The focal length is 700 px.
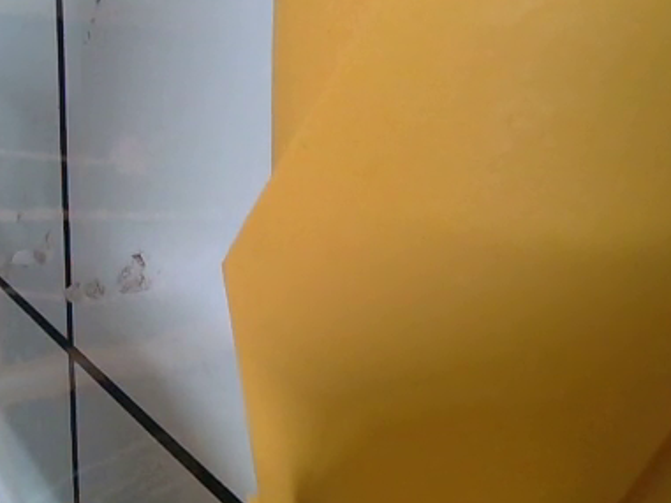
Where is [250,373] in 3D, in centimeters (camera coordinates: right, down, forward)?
(-1.3, 1.8, 10.2)

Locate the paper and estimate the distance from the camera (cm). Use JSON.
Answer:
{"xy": [550, 273], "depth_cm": 6.5}

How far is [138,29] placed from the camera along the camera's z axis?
122 millimetres

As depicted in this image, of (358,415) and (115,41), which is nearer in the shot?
(358,415)

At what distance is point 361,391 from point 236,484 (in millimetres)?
44

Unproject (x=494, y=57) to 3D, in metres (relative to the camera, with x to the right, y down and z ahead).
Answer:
(0.015, -0.018, 0.067)

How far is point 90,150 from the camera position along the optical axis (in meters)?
0.144

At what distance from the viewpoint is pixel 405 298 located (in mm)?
77

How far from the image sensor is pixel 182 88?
0.113 meters

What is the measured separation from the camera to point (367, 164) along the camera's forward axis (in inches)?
3.12

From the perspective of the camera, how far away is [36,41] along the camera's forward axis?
0.524 feet

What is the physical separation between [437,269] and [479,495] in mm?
24

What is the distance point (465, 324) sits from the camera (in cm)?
7.2

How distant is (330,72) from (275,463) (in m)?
0.054

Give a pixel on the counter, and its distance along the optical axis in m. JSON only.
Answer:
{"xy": [164, 99], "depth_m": 0.118}

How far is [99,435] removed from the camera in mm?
162

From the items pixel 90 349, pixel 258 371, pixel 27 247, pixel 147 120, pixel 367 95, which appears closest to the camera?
pixel 367 95

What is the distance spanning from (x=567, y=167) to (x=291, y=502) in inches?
2.30

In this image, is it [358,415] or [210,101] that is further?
[210,101]
